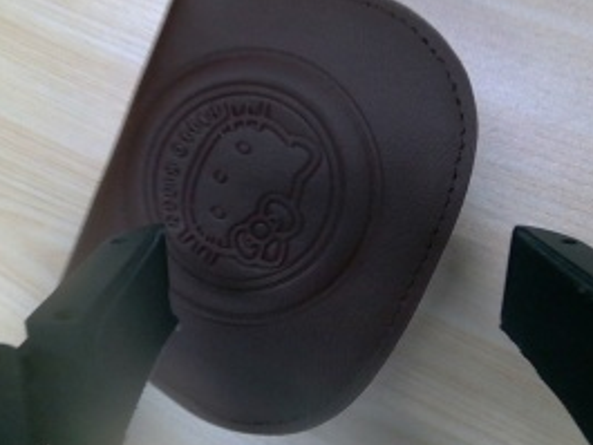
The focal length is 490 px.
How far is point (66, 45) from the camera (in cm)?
15.1
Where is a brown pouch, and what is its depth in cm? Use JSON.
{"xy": [289, 191], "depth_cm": 11.3}
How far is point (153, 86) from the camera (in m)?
0.12
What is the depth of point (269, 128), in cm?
11.3
